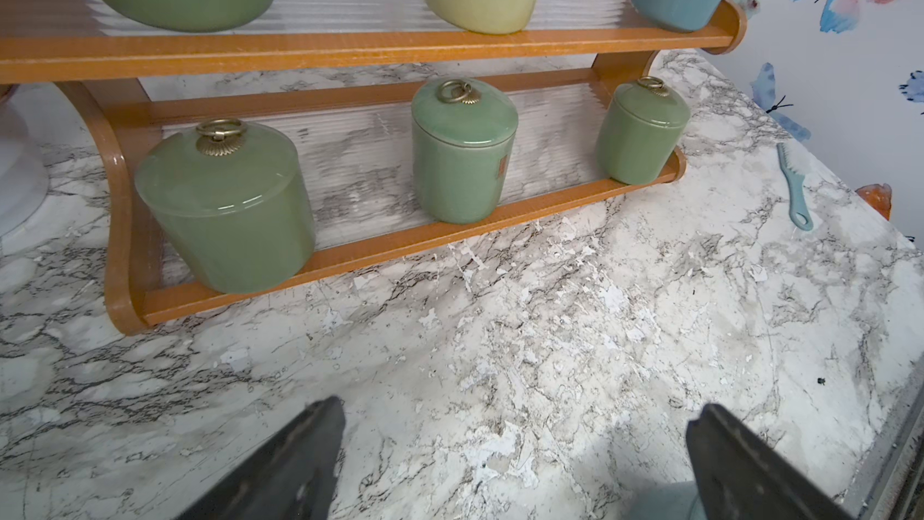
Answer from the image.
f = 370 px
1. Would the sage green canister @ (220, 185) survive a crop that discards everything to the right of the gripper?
yes
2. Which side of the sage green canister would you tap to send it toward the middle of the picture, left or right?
left
